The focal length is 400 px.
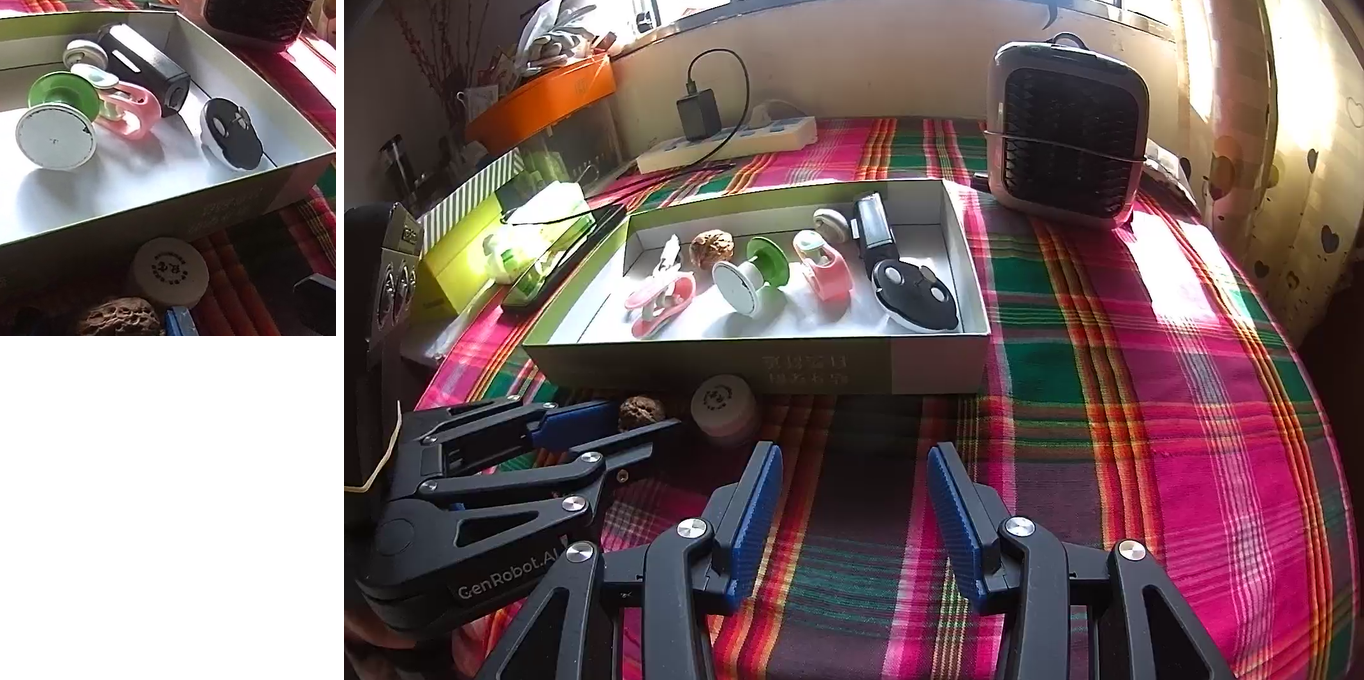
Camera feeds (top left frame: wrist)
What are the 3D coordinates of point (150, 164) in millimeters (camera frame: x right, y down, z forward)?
(-8, -2, 191)

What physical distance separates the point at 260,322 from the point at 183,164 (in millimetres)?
86

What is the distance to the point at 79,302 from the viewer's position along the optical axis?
130mm

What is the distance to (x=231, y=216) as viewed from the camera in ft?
0.54

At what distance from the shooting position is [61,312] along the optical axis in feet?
0.41

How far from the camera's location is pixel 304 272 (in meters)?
0.17

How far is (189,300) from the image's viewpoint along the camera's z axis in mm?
124

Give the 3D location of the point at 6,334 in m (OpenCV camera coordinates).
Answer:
(-0.052, 0.054, 0.113)

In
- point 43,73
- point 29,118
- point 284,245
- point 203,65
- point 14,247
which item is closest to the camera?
point 14,247

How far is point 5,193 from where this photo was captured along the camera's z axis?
152mm

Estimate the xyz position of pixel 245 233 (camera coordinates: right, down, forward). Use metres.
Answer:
(0.036, 0.029, 0.179)

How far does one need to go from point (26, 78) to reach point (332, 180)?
7.68 inches

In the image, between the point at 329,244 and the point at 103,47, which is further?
the point at 103,47

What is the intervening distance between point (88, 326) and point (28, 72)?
0.545ft

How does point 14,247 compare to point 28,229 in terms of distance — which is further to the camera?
point 28,229

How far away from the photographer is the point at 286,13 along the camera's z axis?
12.43 inches

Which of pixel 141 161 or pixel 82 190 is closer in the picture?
pixel 82 190

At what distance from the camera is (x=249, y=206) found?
0.17 metres

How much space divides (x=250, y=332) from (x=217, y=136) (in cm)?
9.2

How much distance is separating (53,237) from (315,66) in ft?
1.17

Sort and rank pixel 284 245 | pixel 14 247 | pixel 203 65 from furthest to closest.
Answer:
pixel 203 65
pixel 284 245
pixel 14 247

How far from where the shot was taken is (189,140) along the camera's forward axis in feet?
0.70

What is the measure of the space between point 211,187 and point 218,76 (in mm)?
127
